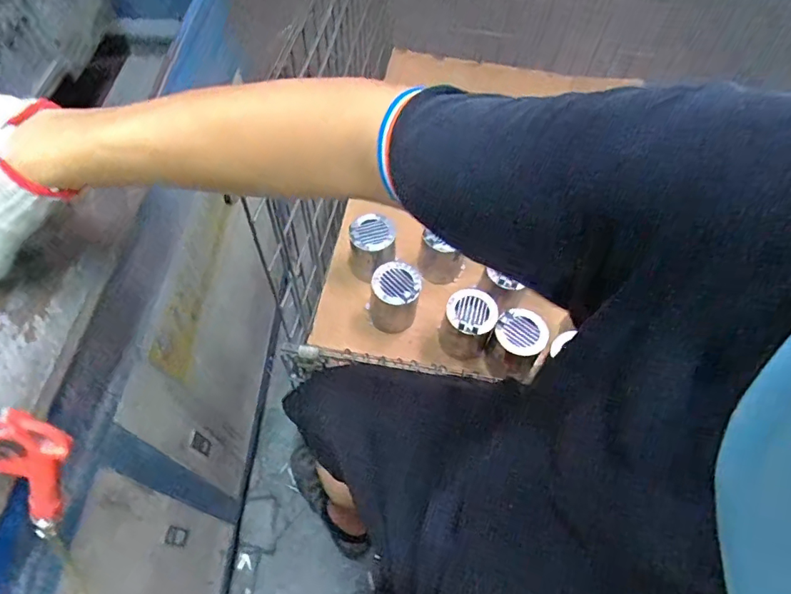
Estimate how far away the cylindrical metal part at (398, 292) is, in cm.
90.0
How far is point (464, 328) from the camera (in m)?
0.836
